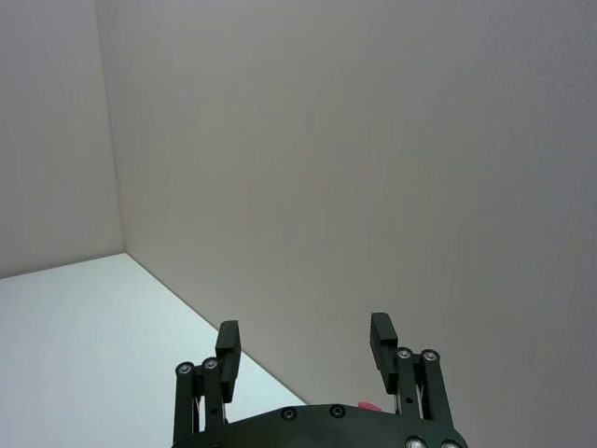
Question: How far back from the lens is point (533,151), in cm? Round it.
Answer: 20 centimeters

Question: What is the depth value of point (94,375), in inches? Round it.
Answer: 17 inches

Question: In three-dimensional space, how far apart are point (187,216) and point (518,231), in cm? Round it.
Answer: 43 centimeters

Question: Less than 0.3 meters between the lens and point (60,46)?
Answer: nope

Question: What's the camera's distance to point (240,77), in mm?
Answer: 376 millimeters

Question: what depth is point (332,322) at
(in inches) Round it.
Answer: 14 inches

